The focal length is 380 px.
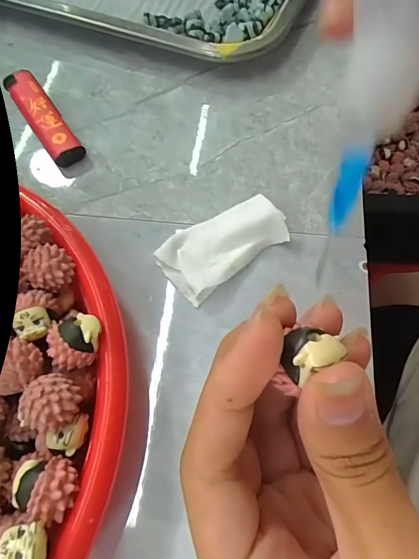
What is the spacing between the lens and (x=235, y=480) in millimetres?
95

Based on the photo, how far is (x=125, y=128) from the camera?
0.758 feet

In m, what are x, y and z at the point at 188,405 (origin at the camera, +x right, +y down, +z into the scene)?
(-0.009, 0.054, 0.164)

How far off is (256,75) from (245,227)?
0.402 feet

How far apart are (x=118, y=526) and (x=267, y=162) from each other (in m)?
0.190

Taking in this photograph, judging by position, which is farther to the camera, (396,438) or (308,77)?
(396,438)

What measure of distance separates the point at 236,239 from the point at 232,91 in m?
0.113

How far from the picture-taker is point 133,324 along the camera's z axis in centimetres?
17.9

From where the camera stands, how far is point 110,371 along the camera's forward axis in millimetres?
144

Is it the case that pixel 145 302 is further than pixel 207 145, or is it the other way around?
pixel 207 145

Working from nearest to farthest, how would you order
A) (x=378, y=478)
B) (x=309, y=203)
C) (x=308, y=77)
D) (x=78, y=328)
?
1. (x=378, y=478)
2. (x=78, y=328)
3. (x=309, y=203)
4. (x=308, y=77)

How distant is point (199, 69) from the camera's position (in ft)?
0.817

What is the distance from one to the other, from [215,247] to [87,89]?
145 millimetres

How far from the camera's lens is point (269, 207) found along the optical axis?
0.187 m

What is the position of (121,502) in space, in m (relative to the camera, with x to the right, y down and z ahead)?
(-0.034, 0.087, 0.148)

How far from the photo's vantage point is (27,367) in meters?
0.134

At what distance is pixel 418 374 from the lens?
0.990 feet

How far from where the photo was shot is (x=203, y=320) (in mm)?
180

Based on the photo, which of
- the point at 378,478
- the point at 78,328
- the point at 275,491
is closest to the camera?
the point at 378,478

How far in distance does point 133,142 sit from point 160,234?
66 millimetres

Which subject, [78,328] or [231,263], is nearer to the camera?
[78,328]

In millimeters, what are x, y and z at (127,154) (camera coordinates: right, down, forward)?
(-48, -73, 223)

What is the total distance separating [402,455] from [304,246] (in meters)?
0.180
